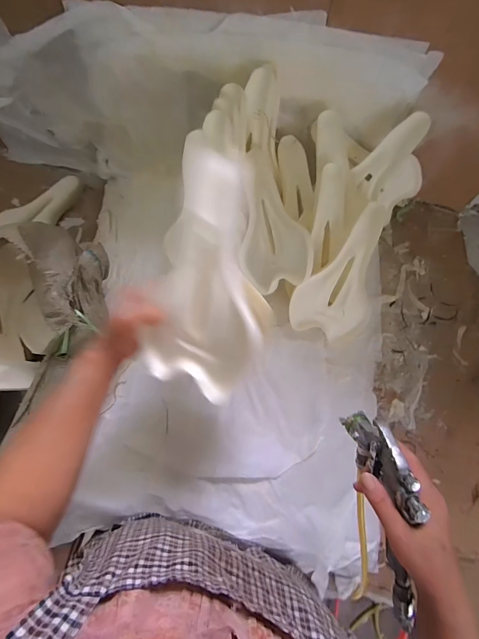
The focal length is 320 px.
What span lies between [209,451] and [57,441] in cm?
30.5

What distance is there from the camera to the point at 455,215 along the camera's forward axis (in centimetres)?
74.0

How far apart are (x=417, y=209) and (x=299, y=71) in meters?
0.412

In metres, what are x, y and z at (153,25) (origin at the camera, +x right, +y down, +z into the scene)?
(-0.140, -0.478, 0.515)

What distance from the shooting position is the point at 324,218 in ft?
1.962

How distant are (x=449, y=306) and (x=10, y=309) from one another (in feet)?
2.938

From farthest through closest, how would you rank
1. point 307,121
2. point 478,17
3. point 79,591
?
point 307,121
point 478,17
point 79,591

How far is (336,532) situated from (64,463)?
1.479 feet

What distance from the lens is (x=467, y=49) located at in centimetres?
47.6

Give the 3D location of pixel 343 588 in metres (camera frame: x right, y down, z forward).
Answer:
(0.177, 0.460, 0.542)

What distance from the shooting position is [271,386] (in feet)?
2.047

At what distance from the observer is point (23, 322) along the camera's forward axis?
0.625 meters

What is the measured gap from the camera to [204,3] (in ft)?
1.628

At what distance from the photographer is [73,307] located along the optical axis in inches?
22.90

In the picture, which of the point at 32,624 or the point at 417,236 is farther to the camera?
the point at 417,236

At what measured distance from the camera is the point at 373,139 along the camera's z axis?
61.9 centimetres

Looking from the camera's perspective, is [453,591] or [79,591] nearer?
[79,591]

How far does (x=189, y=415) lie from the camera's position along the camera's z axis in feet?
2.005

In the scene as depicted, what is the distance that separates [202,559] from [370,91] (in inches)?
27.84

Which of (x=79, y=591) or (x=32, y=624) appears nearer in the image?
(x=32, y=624)

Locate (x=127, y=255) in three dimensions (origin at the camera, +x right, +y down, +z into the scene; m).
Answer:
(-0.256, -0.146, 0.723)

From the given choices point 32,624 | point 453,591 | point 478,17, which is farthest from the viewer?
point 478,17

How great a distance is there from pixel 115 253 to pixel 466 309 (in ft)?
2.545
